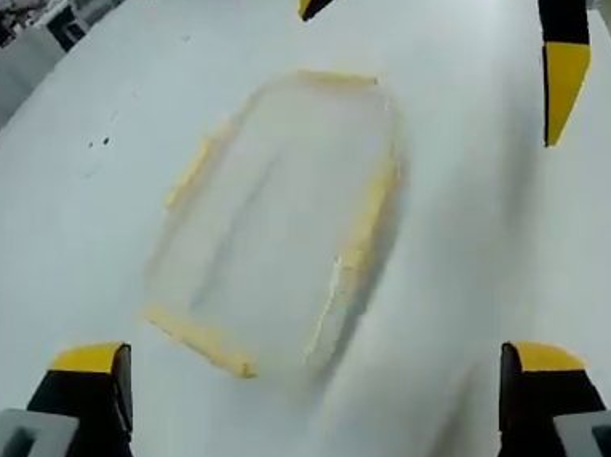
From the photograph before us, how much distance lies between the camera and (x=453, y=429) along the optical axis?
156 mm

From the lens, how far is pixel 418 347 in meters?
0.18

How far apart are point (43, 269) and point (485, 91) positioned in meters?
0.50

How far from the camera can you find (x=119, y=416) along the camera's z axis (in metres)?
0.07

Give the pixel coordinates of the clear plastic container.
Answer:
[279,222]

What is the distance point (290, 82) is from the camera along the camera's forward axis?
323mm

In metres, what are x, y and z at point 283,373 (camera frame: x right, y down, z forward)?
(-0.014, 0.091, 0.198)

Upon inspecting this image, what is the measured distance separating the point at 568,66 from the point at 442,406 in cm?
18.6

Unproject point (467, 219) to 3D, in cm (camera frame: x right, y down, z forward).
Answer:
(11.0, -0.4, 21.2)

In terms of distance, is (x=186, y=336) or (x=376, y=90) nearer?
(x=186, y=336)

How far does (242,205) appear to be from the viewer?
0.872 feet

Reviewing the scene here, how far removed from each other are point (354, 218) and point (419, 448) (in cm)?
15.9

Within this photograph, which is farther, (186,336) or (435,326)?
(435,326)

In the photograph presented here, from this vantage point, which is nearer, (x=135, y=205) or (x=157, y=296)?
(x=157, y=296)

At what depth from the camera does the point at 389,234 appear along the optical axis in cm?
22.3

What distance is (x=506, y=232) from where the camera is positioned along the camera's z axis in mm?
199

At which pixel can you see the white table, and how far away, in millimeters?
(64, 171), 375 millimeters

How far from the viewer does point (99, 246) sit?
0.949 feet

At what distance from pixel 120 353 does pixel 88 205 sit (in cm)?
29.8
